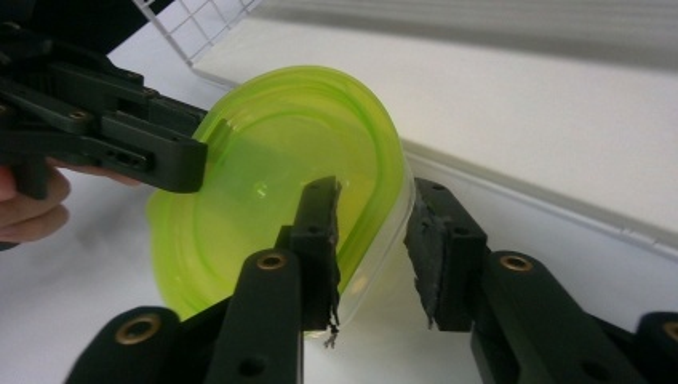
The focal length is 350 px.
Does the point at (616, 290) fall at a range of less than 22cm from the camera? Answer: Yep.
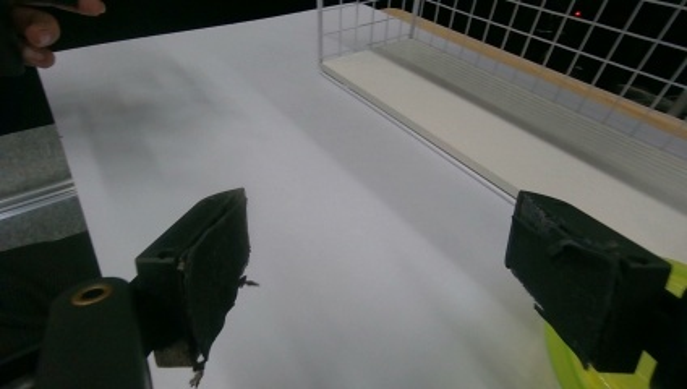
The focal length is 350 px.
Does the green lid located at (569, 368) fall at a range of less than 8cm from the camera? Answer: Nope.
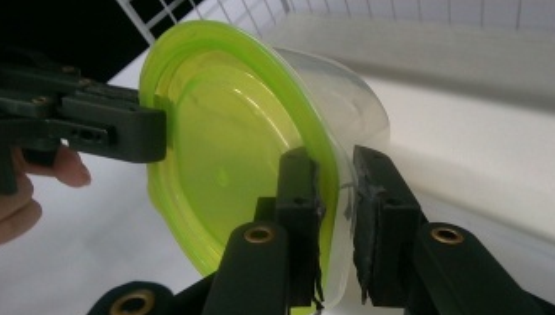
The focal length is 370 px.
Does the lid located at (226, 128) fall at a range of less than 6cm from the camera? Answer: Nope.
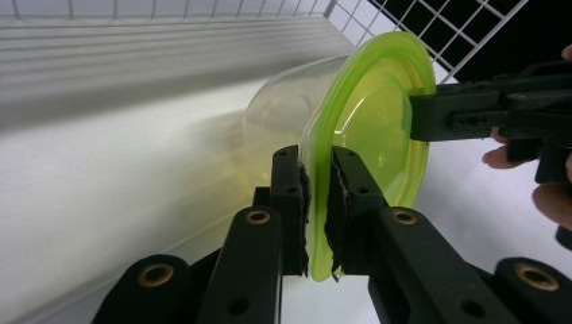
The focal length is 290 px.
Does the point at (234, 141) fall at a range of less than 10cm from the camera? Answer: Nope.
